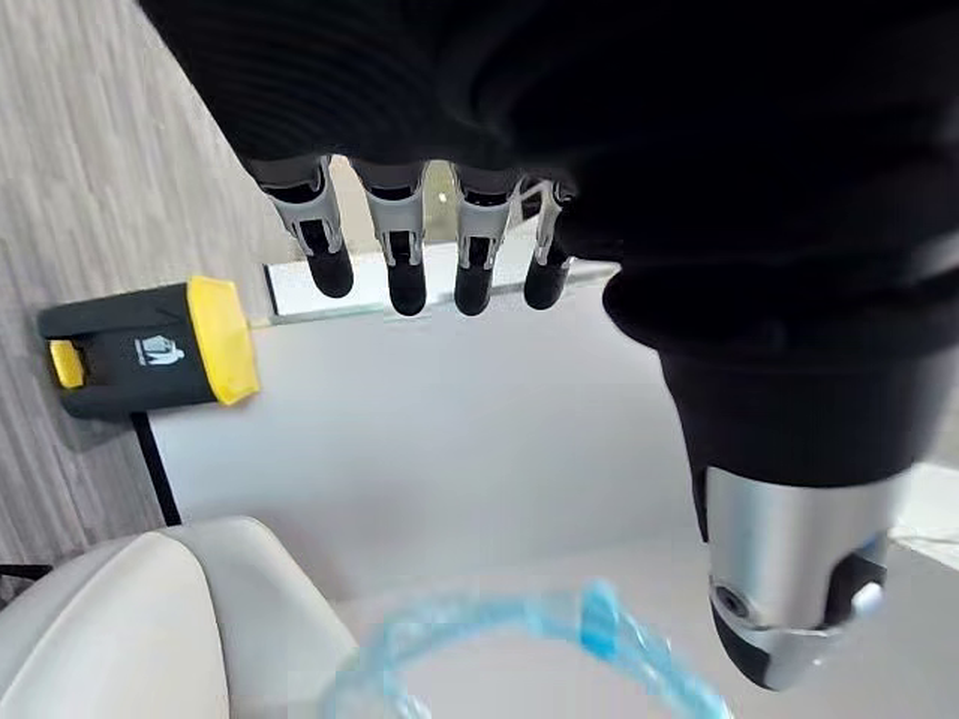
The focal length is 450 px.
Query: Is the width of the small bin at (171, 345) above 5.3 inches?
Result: yep
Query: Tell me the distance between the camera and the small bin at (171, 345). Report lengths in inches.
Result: 44.4 inches, roughly.
